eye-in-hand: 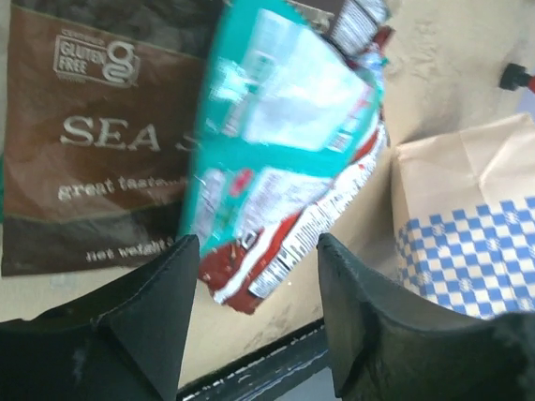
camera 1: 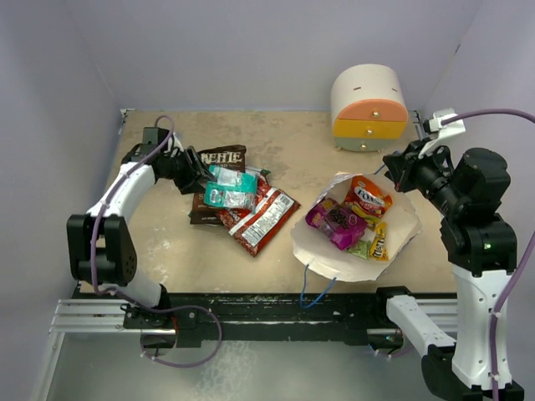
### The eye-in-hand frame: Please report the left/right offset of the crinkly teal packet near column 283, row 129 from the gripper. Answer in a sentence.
The left/right displacement of the crinkly teal packet near column 283, row 129 relative to the tool tip is 1.1 cm to the right.

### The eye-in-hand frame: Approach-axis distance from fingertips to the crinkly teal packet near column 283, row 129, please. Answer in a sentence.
Measured along the approach axis, the fingertips are short of the crinkly teal packet near column 283, row 129 by 6.1 cm.

